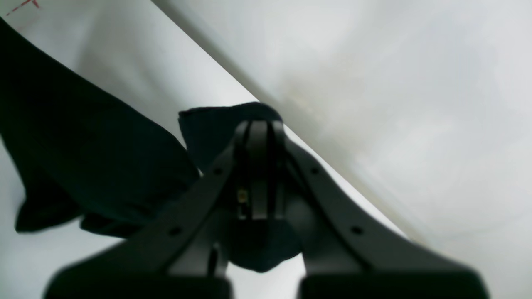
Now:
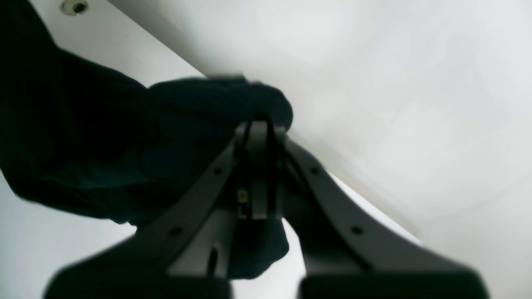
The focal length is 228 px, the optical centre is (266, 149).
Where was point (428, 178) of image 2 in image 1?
[449, 197]
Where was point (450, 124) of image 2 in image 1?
[481, 144]
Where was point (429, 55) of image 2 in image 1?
[468, 71]
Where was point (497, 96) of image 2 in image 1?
out of view
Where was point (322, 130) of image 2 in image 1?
[342, 136]
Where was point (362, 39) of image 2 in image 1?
[397, 48]
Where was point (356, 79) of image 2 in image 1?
[386, 88]
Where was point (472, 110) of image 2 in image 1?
[507, 132]
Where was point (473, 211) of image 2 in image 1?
[492, 235]
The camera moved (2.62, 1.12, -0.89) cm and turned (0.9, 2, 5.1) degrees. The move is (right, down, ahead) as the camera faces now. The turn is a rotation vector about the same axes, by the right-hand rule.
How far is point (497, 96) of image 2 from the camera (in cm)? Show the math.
Match in image 1: out of view, so can't triangulate
Depth by eye ≈ 40.7 cm
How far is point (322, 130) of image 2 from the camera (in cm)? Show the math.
Match in image 1: (342, 136)
Lens distortion: small
Corrected for the turn = (342, 136) rotated by (-0.9, -2, -5.1) degrees = (332, 133)
Parallax in x = 332 − 322 = 10 px
Pixels from centre = 332 − 266 = 66 px
Depth = (focal length × move right − pixels from centre × move ahead) / parallax = (228 × 2.62 − 66 × (-0.89)) / 10 = (597.36 − (-58.74)) / 10 = 656.1 / 10 = 65.6 cm
